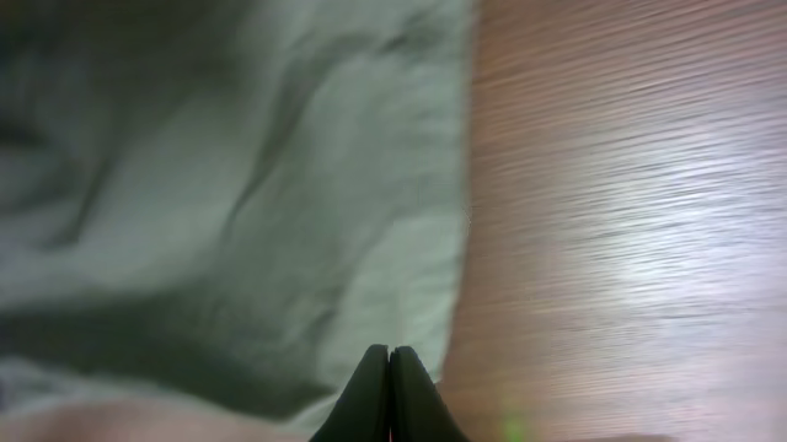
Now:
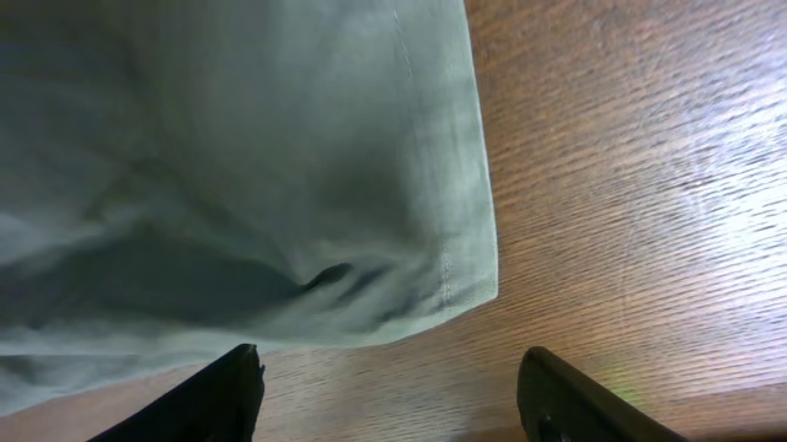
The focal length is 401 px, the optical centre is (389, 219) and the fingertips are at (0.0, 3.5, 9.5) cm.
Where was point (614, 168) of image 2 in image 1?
[537, 313]
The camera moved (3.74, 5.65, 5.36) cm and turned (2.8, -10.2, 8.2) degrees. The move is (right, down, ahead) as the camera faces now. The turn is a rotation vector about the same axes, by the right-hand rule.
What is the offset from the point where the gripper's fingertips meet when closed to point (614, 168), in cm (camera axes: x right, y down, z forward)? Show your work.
Match in image 1: (537, 313)
Lens distortion: small
Corrected for the turn = (537, 313) rotated by (-2.8, 10.2, -8.2) degrees = (642, 314)
Disparity in y = 314 - 168 = 146 px
Pixels from centre = 314 - 219 = 95 px
Depth = (focal length * move down - pixels from centre * move ahead) / disparity = (401 * 5.65 - 95 * 5.36) / 146 = (2265.65 - 509.2) / 146 = 1756.45 / 146 = 12.0 cm
Right of the camera = (x - centre x) * depth / focal length = (614 - 389) * 12.0 / 401 = 6.7 cm
Down from the camera = (y - centre y) * depth / focal length = (168 - 219) * 12.0 / 401 = -1.5 cm
From the fingertips = (right, down, depth) - fingertips = (6.7, -1.5, 12.0) - (0.0, 3.5, 9.5) = (6.7, -5.0, 2.5) cm
Between the fingers? no
